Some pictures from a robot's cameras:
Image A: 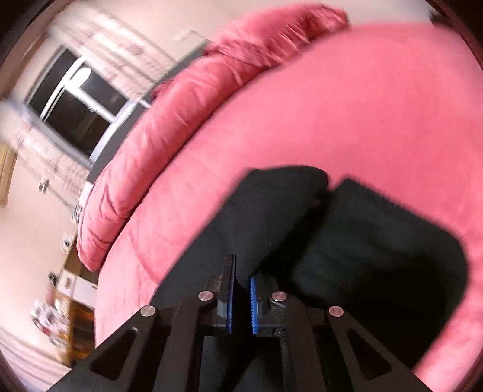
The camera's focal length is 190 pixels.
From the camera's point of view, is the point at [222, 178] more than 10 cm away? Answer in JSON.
{"result": true}

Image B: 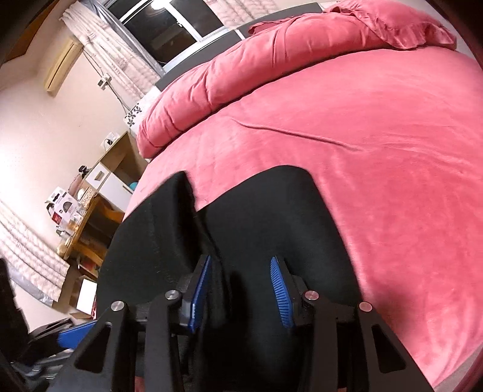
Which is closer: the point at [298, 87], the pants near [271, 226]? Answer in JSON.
{"result": "pants near [271, 226]"}

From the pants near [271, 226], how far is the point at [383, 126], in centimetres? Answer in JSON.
{"result_cm": 20.2}

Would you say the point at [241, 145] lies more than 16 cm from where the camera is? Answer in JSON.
{"result": true}

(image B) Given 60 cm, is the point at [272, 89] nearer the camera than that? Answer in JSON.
{"result": true}

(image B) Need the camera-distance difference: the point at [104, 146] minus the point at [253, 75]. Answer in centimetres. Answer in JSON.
{"result_cm": 125.1}

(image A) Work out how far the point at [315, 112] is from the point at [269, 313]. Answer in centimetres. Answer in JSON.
{"result_cm": 28.9}

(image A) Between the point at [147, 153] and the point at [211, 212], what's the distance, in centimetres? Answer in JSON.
{"result_cm": 42.8}

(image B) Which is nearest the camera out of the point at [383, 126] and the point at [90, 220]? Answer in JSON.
{"result": "point at [383, 126]"}

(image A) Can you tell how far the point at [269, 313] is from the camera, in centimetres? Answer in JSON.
{"result_cm": 7.0}

